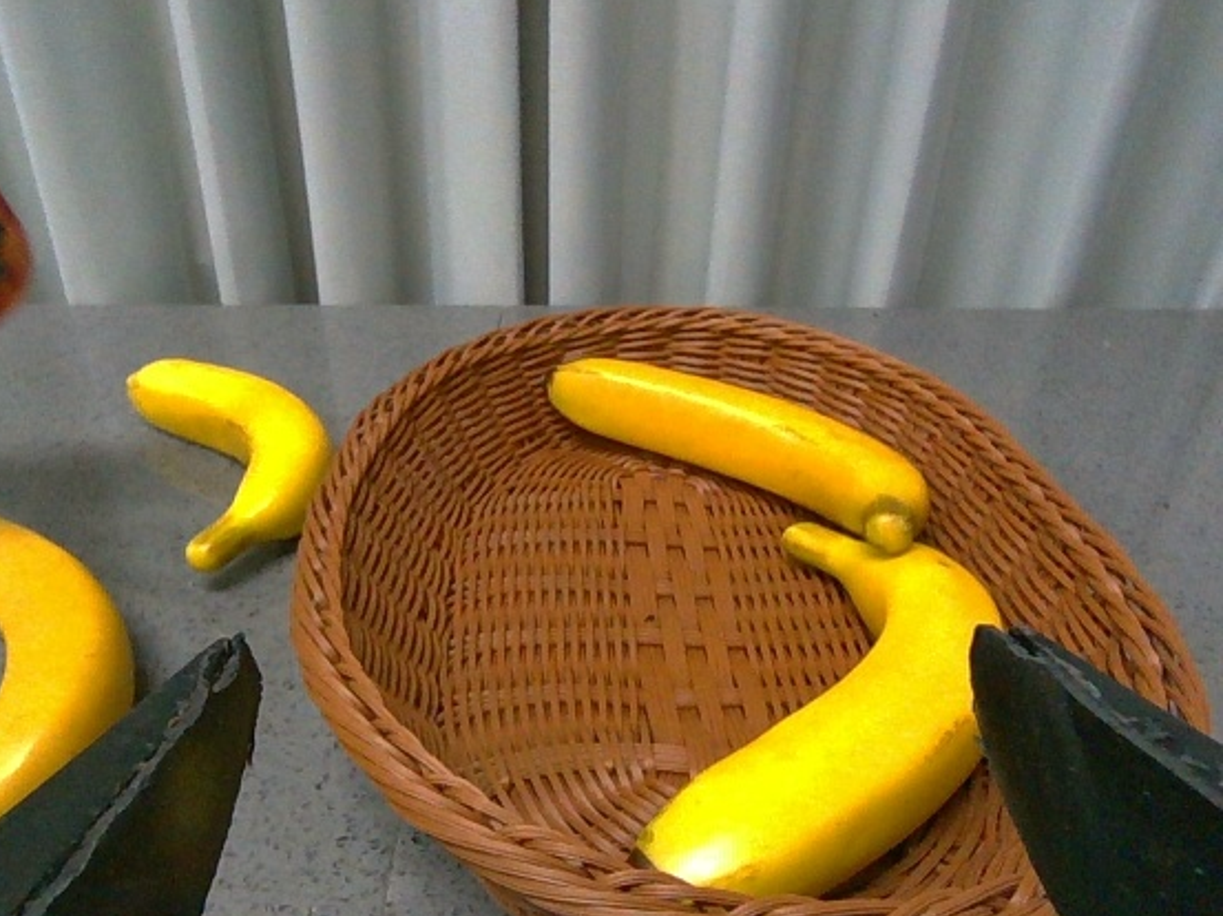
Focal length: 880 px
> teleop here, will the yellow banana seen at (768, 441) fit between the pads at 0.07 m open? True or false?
true
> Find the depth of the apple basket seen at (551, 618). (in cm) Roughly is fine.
around 33 cm
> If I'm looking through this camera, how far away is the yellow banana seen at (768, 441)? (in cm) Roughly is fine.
around 37 cm
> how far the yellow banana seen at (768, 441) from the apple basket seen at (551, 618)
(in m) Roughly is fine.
around 0.12 m
